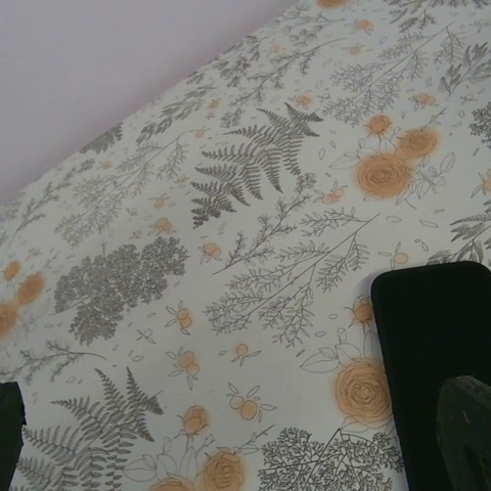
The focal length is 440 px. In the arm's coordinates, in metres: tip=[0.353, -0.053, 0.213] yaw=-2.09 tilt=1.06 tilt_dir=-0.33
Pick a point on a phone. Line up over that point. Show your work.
Phone: pixel (442, 321)
Going straight down, the gripper lands at: (338, 489)
Offset right in the picture ≈ 0.078 m
Offset up in the picture ≈ 0.089 m
Picture right, in the arm's axes = (cos(yaw), sin(yaw)) = (cos(-2.09), sin(-2.09)) = (-0.496, -0.868)
Picture up, in the arm's axes = (-sin(yaw), cos(yaw)) = (0.868, -0.496)
Move = offset right × picture right + offset up × picture up = 0.078 × (-0.496, -0.868) + 0.089 × (0.868, -0.496) = (0.039, -0.112) m
Goal = tip + move = (0.353, -0.053) + (0.039, -0.112) = (0.392, -0.165) m
Length of the move = √(0.039² + (-0.112)²) = 0.119 m
Lined up before moving (within 0.02 m)? 0.119 ≥ 0.02, so no
